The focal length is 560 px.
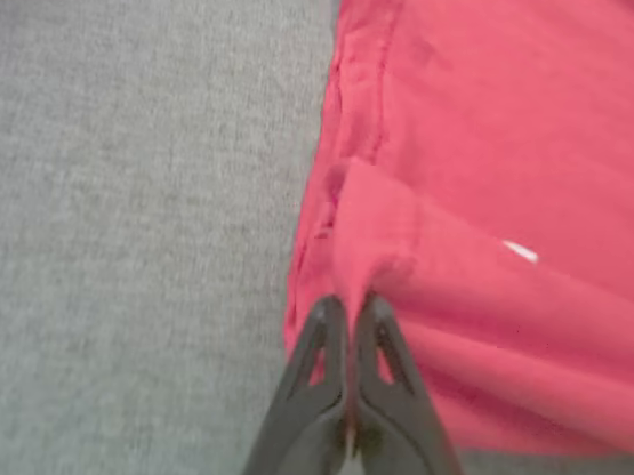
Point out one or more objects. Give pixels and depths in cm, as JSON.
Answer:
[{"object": "folded red cloth", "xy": [591, 123], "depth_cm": 21.9}]

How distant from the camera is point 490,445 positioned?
0.138m

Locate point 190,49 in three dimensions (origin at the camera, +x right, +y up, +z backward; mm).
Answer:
(-40, 59, -183)

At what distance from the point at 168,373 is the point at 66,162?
0.211 ft

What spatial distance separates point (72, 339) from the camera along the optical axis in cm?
14.1

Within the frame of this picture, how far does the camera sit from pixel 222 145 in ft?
0.562

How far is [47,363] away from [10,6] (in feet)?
0.357

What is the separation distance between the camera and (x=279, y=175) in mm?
172

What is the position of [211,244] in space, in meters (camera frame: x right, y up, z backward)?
(-0.029, -0.002, -0.158)

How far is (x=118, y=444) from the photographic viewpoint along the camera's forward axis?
0.445 feet

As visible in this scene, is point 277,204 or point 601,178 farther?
point 601,178

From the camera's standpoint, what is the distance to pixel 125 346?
14.3cm

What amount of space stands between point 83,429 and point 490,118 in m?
0.167

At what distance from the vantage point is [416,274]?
0.128 metres

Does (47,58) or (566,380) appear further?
(47,58)

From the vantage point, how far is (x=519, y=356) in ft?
0.454

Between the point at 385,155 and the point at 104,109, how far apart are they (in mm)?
84

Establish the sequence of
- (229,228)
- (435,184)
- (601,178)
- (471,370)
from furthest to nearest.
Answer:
(601,178) > (435,184) > (229,228) > (471,370)
